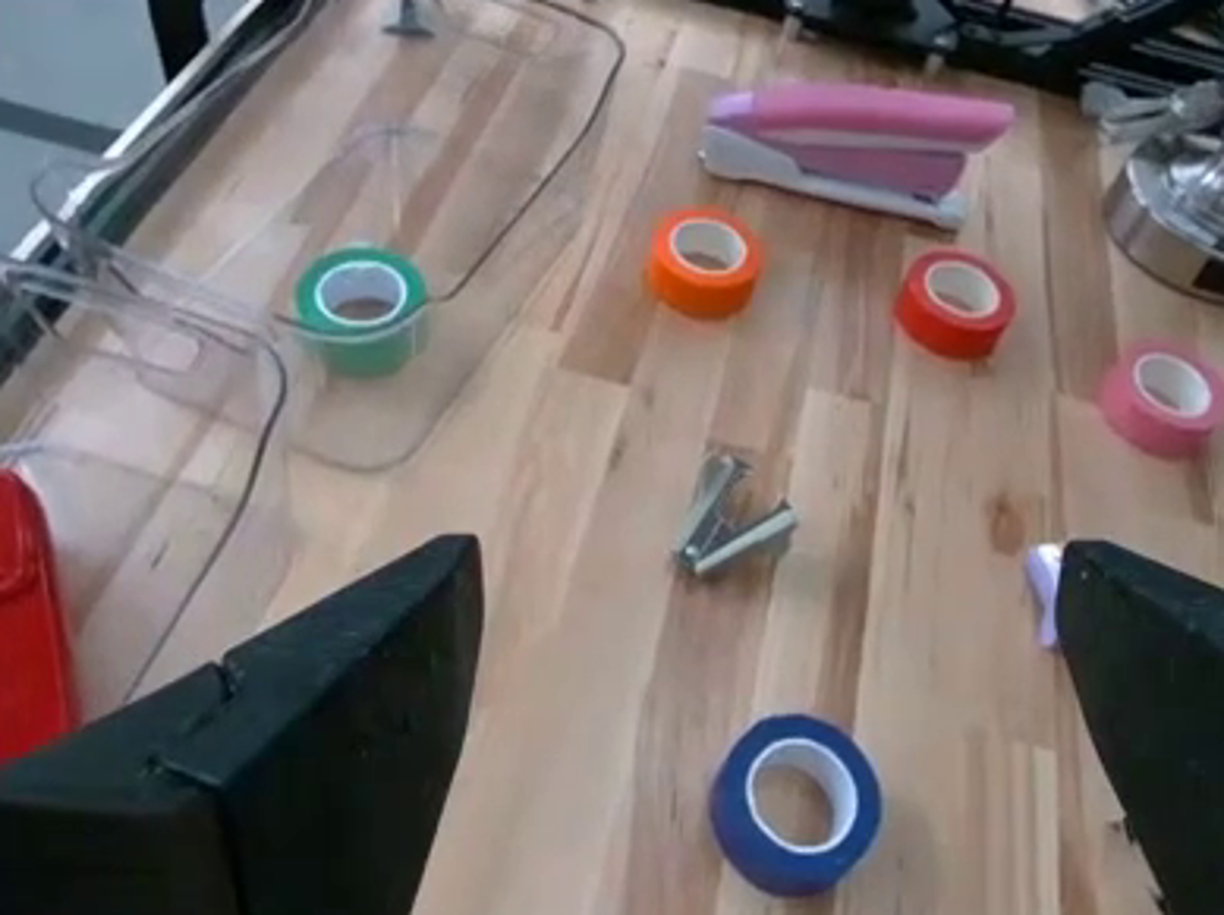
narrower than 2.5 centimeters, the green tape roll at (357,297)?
no

